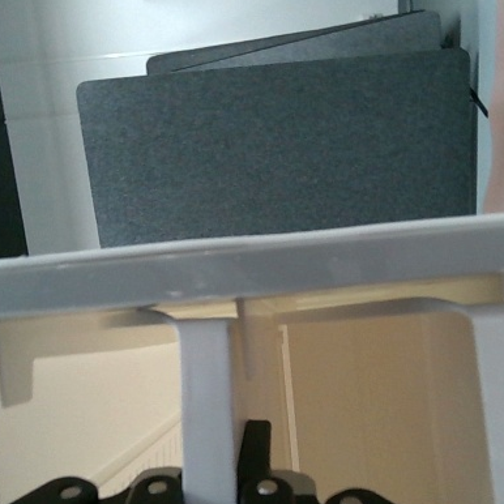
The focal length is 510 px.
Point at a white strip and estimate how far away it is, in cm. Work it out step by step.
Position in the image: (206, 389)
Opposite edges: (183, 453), (236, 450)
Size in pixels = √((236 − 183)² + (453 − 450)²) = 53 px
Physical size ≈ 1.2 cm
Depth = focal length × physical size / size in pixels = 510 × 1.2 / 53 = 11.5 cm
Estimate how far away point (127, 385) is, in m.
0.236
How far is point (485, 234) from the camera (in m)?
0.109
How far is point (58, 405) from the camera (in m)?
0.169
